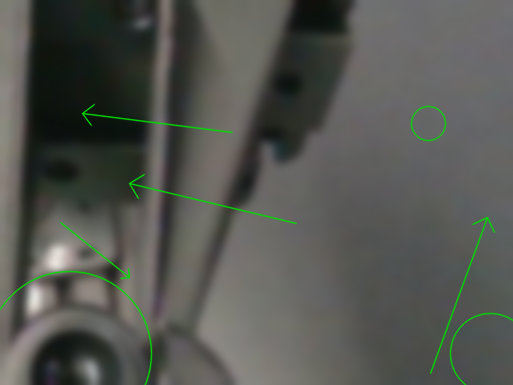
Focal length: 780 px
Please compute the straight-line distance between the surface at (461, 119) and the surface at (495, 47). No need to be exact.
Close to 6 cm.
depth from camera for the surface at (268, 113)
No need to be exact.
Estimated at 18 cm.
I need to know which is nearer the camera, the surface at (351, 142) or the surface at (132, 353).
The surface at (132, 353), I think.
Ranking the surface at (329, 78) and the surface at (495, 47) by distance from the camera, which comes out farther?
The surface at (495, 47) is farther.
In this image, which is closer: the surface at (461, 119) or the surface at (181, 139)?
The surface at (181, 139), I think.
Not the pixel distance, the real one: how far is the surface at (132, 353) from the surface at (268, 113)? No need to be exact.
About 7 cm, straight-line.
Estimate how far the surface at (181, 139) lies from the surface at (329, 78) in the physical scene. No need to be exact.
~5 cm
